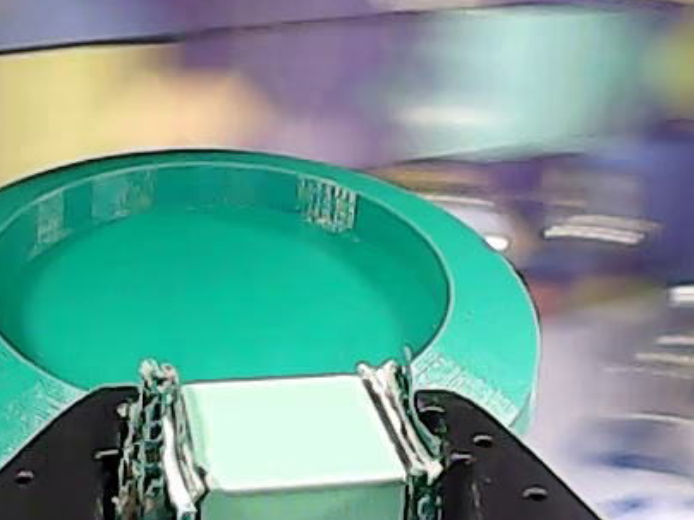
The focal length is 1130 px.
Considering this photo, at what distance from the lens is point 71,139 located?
35.0 centimetres

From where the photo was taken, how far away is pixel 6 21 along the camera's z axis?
322mm

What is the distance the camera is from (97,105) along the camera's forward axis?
349 mm

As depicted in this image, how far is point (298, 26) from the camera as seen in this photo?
0.372 metres

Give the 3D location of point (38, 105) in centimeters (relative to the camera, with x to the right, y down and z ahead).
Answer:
(-9.4, -4.7, 33.9)

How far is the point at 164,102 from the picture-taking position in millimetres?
361

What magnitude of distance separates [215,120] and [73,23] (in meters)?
0.061

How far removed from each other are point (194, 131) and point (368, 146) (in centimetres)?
6.8

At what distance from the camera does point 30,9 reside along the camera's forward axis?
1.066 feet

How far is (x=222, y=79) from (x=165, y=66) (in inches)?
0.84

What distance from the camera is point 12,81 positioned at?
1.087 ft

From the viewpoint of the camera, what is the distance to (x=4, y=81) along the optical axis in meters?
0.330

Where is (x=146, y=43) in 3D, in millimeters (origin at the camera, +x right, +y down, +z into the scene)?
(-63, -68, 350)

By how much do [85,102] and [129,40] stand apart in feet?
0.078

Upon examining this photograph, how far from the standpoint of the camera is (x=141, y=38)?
0.348 meters

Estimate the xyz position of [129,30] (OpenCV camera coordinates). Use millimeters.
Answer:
(-67, -71, 344)
